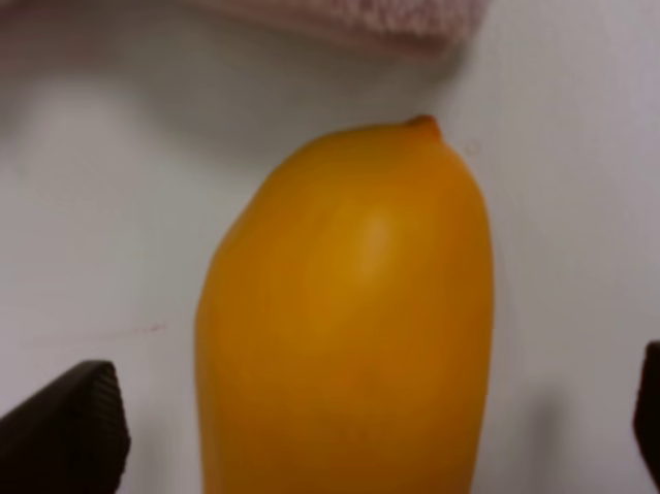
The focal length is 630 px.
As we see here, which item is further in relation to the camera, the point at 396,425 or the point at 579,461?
the point at 579,461

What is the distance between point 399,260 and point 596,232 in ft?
0.212

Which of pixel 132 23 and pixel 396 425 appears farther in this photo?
pixel 132 23

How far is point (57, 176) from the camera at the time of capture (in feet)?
0.549

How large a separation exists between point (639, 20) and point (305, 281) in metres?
0.099

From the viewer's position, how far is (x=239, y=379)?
0.113 metres

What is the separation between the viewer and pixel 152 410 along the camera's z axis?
0.172 m

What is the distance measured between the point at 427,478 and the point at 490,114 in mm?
84

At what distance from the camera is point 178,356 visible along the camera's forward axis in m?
0.170

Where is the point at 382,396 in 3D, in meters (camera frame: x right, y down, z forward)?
(0.009, 0.026, 0.109)

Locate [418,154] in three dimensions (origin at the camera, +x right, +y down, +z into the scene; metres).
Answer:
(0.017, -0.018, 0.119)

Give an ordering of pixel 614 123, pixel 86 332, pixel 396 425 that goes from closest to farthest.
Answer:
1. pixel 396 425
2. pixel 614 123
3. pixel 86 332

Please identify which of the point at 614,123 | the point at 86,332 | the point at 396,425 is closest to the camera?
the point at 396,425

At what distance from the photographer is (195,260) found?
16.6 cm

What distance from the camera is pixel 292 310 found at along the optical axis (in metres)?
0.109

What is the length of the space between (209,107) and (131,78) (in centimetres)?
2.1

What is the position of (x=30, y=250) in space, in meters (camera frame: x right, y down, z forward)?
(-0.081, 0.001, 0.171)

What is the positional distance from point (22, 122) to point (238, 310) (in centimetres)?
9.4

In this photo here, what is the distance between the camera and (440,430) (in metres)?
0.113

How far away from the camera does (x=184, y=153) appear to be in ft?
0.531

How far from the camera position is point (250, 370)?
0.112m

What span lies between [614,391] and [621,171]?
0.053 metres

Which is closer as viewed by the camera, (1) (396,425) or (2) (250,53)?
(1) (396,425)
